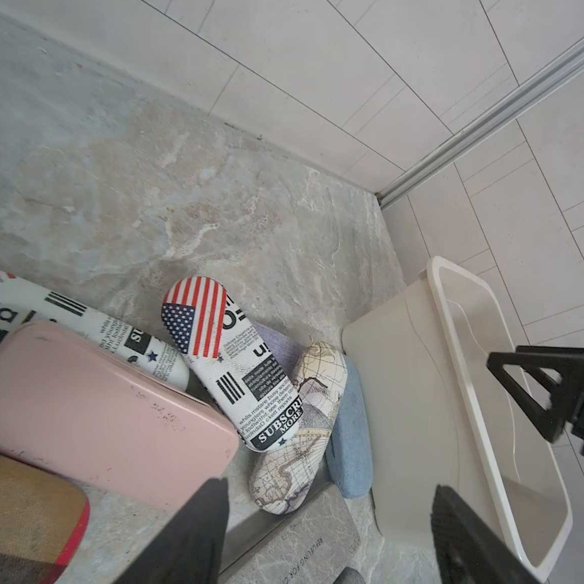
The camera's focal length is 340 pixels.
Question: Pushing it away from the image centre, which direction does the pink case at 57,404 go: right or left?
Answer: left

Question: In standard image coordinates, is the x value of the pink case at 57,404 greater than half the image width?
Answer: no

